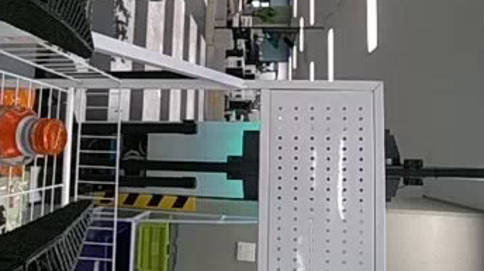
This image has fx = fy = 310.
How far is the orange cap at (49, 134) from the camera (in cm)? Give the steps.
Actual span ≈ 3.7 cm
Edges: (49, 118), (49, 155)
Span in the image = 155 - 118 = 37 px
Distance = focal length · actual span / span in the image = 310 · 3.7 / 37 = 31.0 cm
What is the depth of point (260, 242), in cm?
48.4
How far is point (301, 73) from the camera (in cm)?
717.3
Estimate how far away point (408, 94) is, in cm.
289.0
